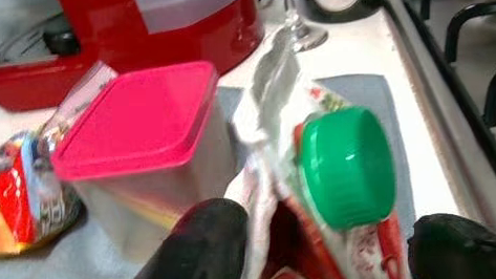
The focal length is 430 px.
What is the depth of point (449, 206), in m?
0.215
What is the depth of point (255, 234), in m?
0.102
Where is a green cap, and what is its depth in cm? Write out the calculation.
Location: (346, 158)
Opposite edges: (334, 112), (362, 224)
Apparent span = sqrt((362 - 334)^2 + (224 - 112)^2) = 115 px
Actual span ≈ 2.9 cm
Depth = focal length * actual span / apparent span = 430 * 2.9 / 115 = 10.8 cm
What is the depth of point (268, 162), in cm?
10.9
